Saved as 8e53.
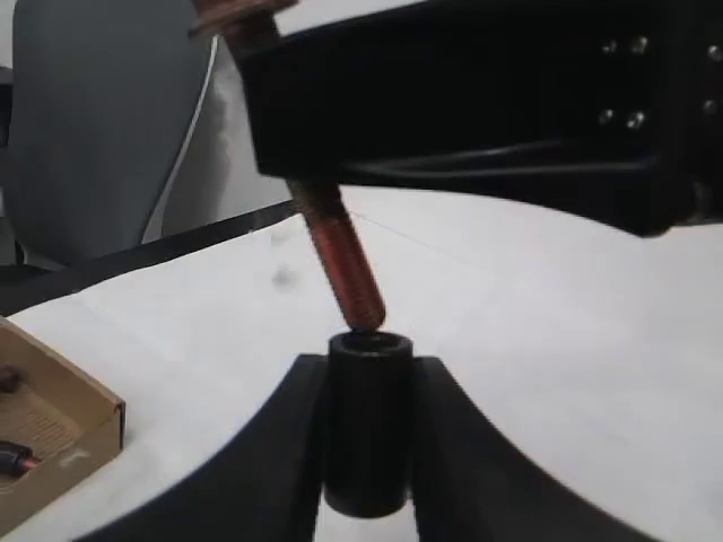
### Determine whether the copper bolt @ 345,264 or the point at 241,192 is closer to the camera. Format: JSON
{"estimate": "copper bolt @ 345,264"}

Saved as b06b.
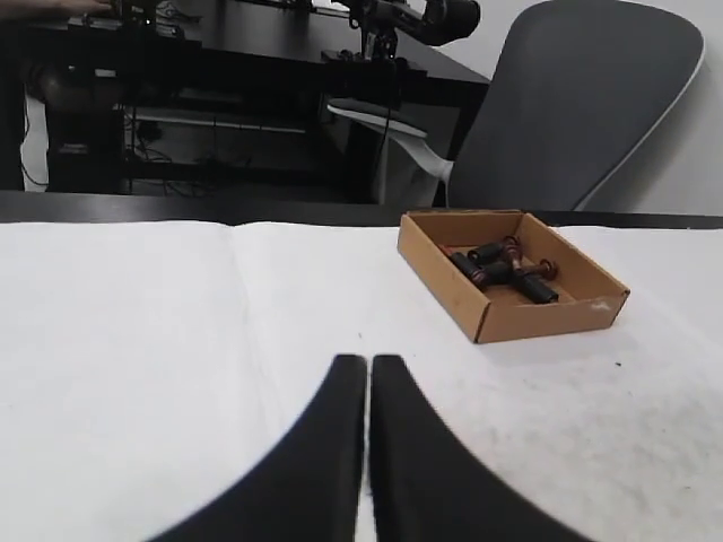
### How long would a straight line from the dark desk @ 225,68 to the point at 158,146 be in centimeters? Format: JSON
{"estimate_cm": 133}

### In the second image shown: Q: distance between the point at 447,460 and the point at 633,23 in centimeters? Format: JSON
{"estimate_cm": 111}

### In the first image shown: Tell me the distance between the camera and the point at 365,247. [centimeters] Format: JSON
{"estimate_cm": 70}

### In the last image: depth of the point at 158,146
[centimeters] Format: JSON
{"estimate_cm": 238}

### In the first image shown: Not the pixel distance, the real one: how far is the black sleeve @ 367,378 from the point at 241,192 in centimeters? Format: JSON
{"estimate_cm": 85}

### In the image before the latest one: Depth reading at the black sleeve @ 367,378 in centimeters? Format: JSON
{"estimate_cm": 10}

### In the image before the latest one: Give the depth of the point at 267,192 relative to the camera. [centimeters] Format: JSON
{"estimate_cm": 88}

